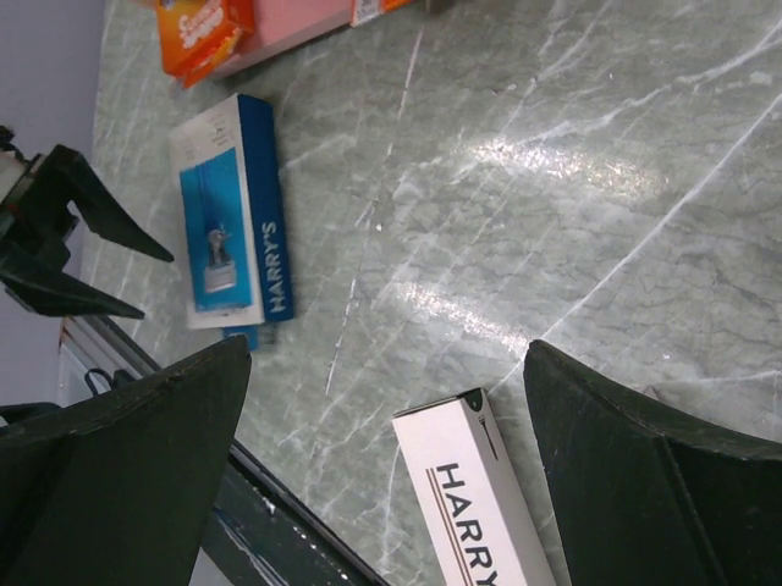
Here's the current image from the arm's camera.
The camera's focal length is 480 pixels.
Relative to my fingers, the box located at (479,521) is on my right.
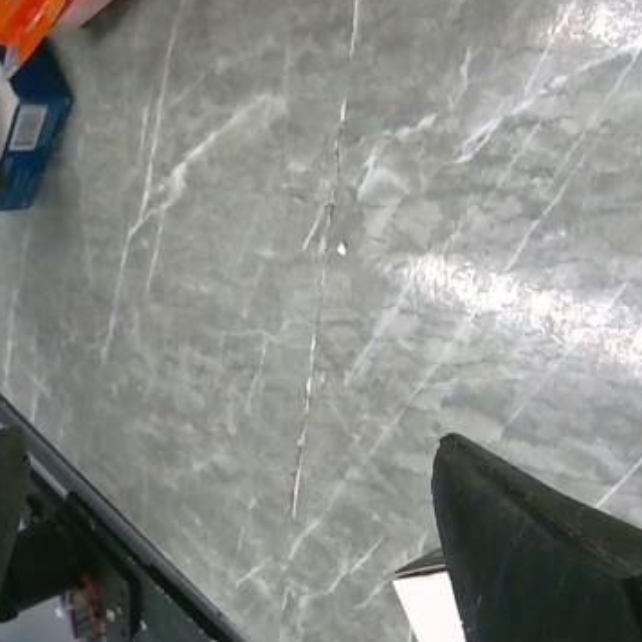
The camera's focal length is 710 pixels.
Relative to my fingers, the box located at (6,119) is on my left.
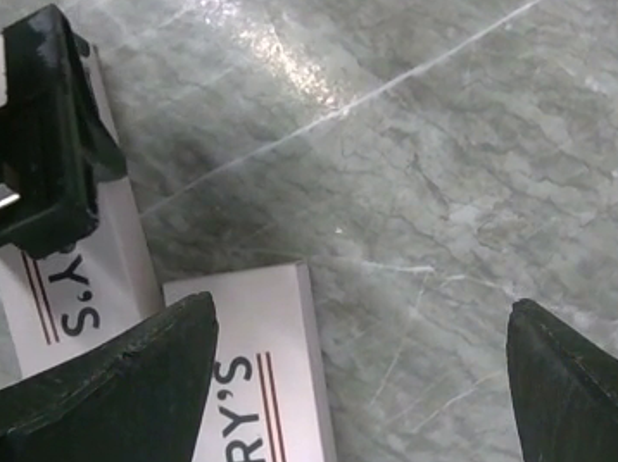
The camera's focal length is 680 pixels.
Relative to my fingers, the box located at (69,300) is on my left.
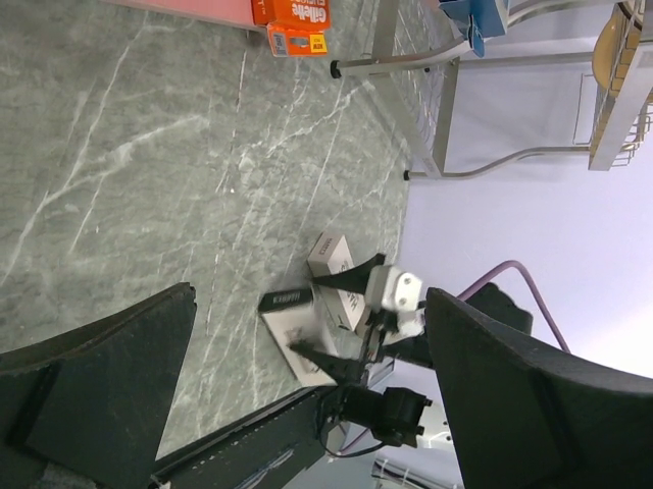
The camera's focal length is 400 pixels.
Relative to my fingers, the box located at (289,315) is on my left.
